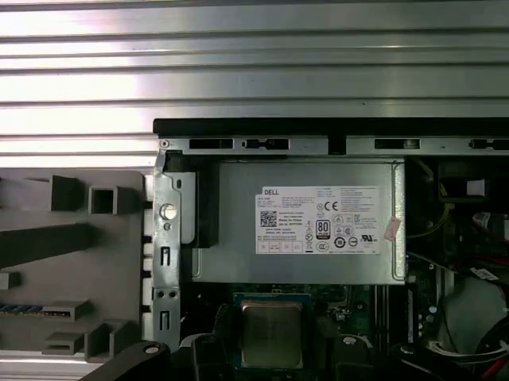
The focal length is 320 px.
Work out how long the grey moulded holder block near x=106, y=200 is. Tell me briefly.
Probably 5 cm.
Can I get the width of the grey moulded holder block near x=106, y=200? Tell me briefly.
Somewhere near 3 cm.
